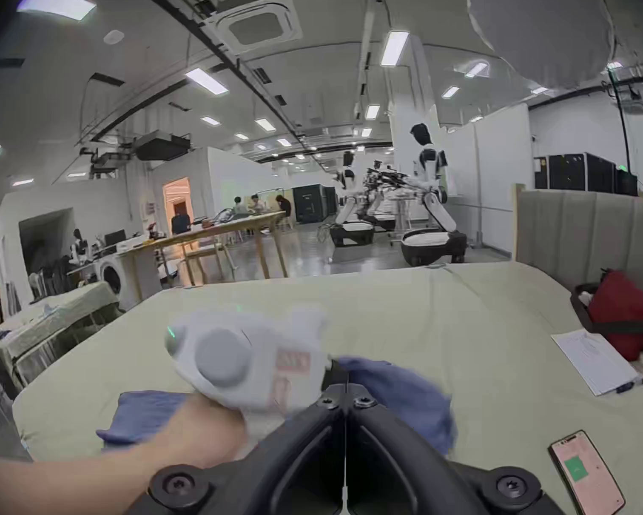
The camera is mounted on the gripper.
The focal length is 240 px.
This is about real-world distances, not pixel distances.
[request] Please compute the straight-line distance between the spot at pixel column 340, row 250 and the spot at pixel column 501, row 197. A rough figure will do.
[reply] Around 252 centimetres, point to point.
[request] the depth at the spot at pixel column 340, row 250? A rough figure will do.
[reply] Approximately 393 centimetres.
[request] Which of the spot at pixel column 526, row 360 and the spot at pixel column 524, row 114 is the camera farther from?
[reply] The spot at pixel column 524, row 114 is further.
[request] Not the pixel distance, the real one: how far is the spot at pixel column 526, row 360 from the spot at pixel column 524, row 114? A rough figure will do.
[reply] They're about 272 centimetres apart.
